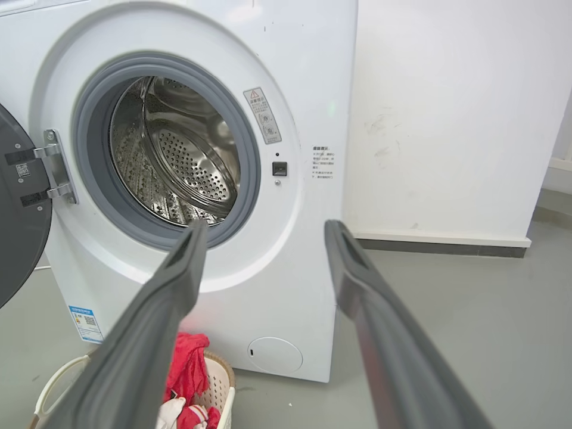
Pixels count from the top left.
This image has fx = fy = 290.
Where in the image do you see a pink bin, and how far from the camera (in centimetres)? No pink bin in view
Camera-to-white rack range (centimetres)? Not visible
Camera distance of point x=353, y=201 (centimetres)? Approximately 107.6 cm
Estimate the real-world distance between the dark skirting at x=441, y=246 and point x=335, y=360. Give it in centimetres. Approximately 63.3 cm
Please tell me the depth of point x=491, y=277 as seen from the camera. Give it in centimetres. Approximately 98.6 cm
Where along the depth axis is the machine at x=286, y=77, counting from the camera (centimetres)? Approximately 38.2 cm
